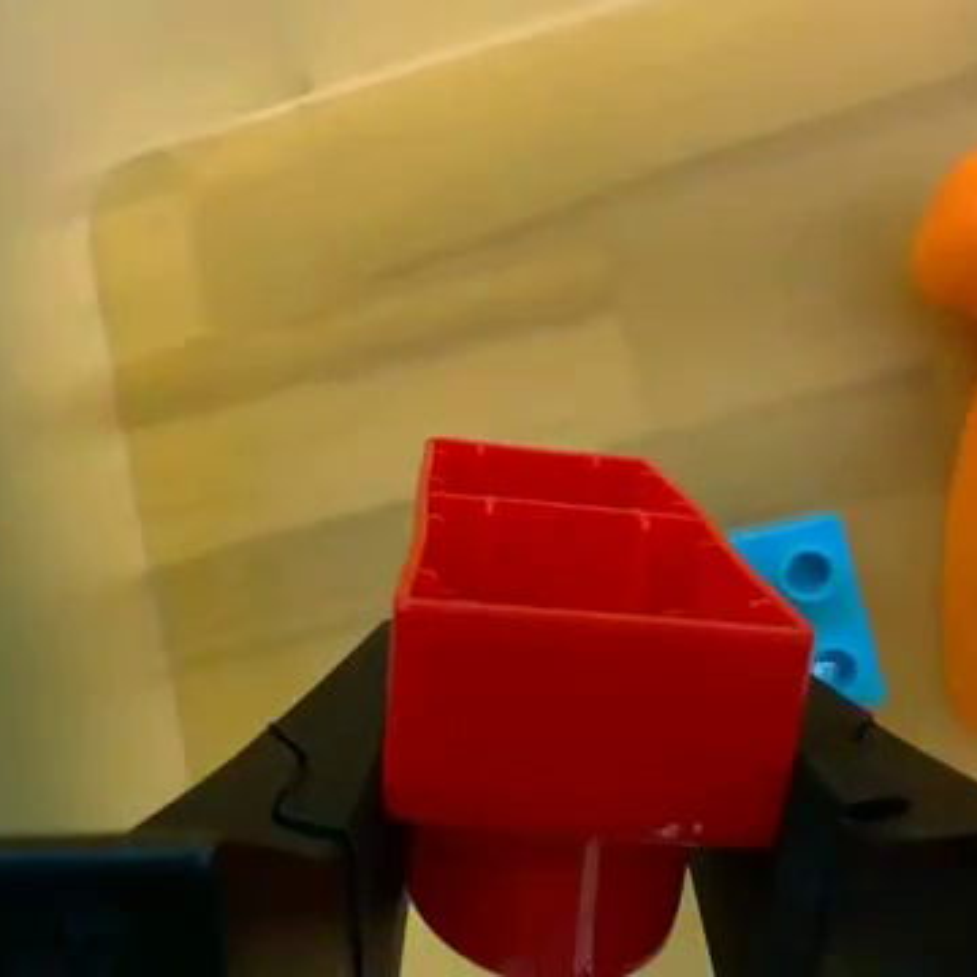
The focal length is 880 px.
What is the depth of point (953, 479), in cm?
15.9
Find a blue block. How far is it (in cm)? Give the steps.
Pixel: (799, 554)
Opposite edges: (779, 521), (886, 688)
Span in pixels = sqrt((886 - 779)**2 + (688 - 521)**2) = 198 px
Actual span ~ 3.3 cm
Depth = focal length * actual span / span in pixels = 880 * 3.3 / 198 = 14.7 cm
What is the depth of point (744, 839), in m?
0.070
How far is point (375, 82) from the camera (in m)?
0.180
